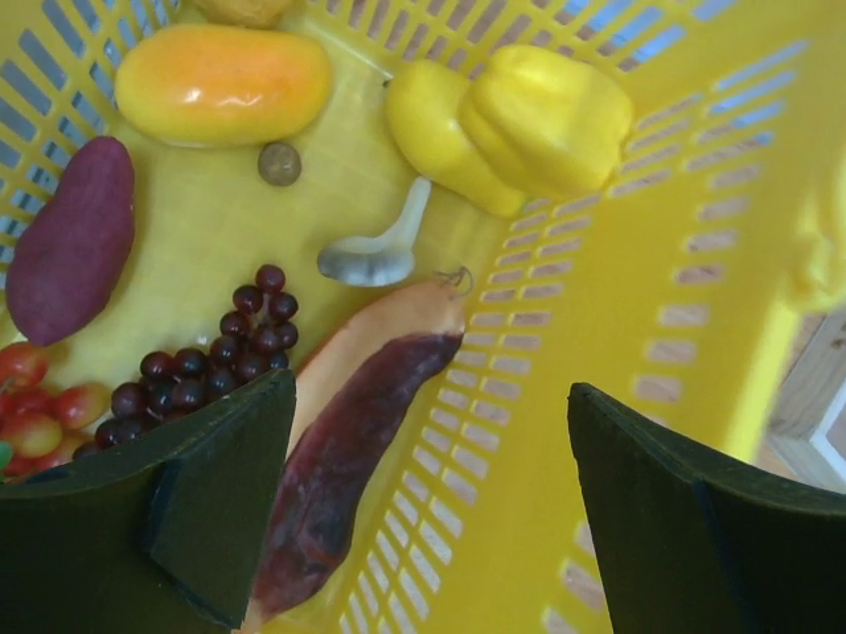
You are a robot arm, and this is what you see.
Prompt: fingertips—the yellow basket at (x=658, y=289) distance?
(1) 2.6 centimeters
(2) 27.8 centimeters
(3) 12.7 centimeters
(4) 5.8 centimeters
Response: (3) 12.7 centimeters

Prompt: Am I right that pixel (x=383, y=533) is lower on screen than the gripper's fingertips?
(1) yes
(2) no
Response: (1) yes

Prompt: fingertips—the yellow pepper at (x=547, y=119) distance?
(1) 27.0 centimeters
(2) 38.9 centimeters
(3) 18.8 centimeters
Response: (3) 18.8 centimeters

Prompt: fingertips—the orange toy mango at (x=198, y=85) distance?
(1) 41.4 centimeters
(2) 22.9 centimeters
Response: (2) 22.9 centimeters

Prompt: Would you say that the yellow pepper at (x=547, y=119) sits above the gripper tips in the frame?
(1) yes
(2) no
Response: (1) yes

